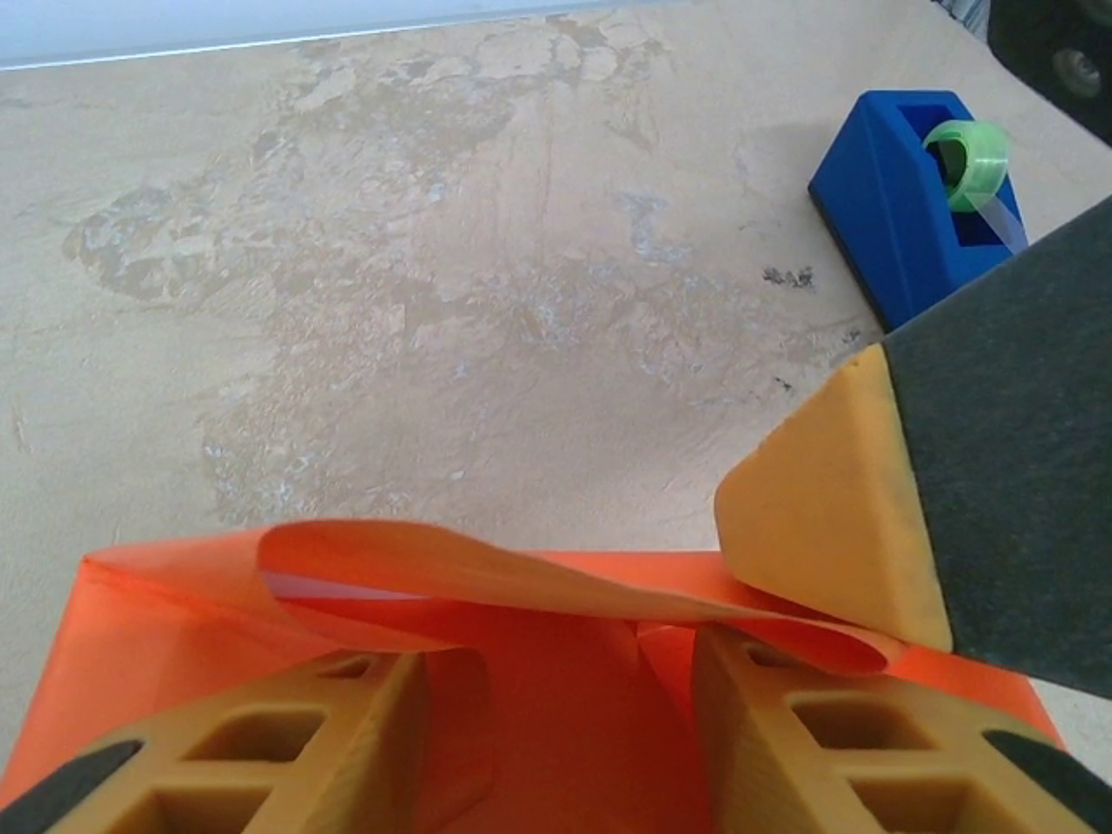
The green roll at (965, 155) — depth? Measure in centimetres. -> 32.5
